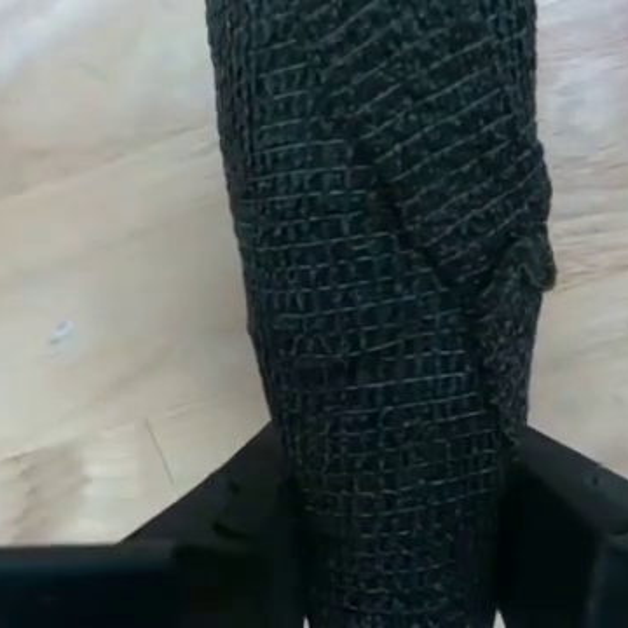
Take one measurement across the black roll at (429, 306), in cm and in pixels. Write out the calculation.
Physical size ≈ 3.7 cm
Opposite edges: (249, 321), (541, 298)
Apparent size = √((541 − 249)² + (321 − 298)²) = 293 px
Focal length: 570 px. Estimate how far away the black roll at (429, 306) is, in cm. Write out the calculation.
Depth = focal length × physical size / apparent size = 570 × 3.7 / 293 = 7.2 cm
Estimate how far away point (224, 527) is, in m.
0.060
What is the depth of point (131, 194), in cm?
10.8
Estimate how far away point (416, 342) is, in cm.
6.8
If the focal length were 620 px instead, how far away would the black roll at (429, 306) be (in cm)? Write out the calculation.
Depth = focal length × physical size / apparent size = 620 × 3.7 / 293 = 7.8 cm
